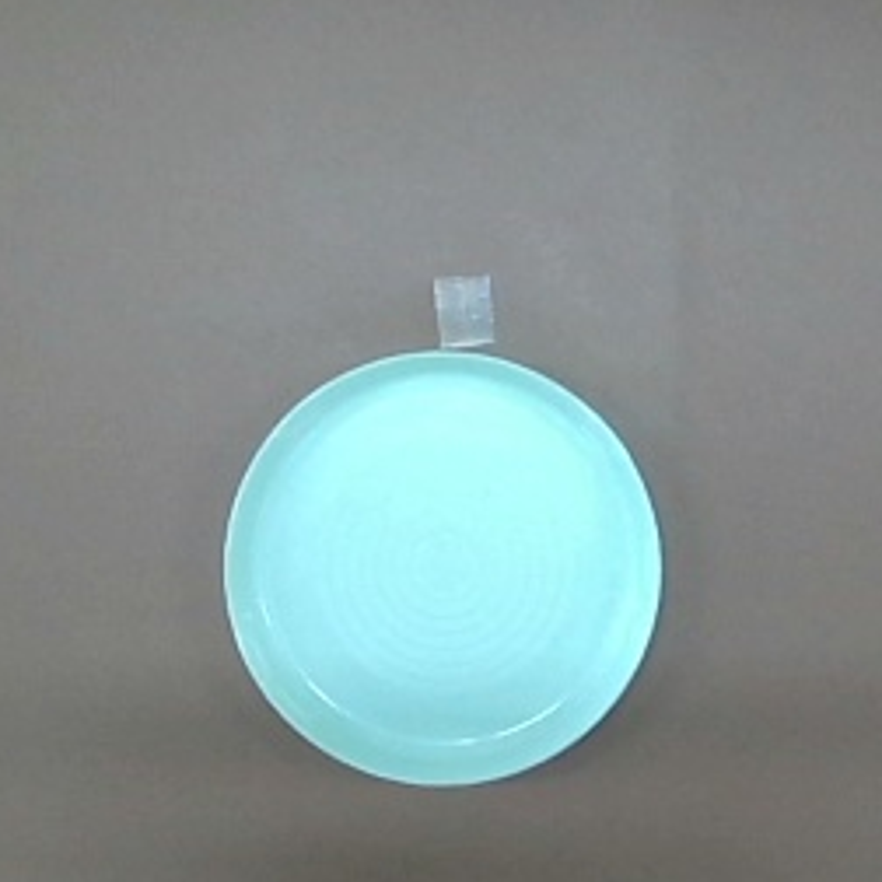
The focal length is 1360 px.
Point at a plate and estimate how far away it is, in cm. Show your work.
Location: (439, 537)
Edges: (225, 567), (659, 567)
Span in pixels = 659 - 225 = 434 px
Real span ≈ 18.6 cm
Depth = focal length * real span / span in pixels = 1360 * 18.6 / 434 = 58.3 cm
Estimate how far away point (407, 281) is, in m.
0.592
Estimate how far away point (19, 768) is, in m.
0.601
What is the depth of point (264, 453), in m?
0.581
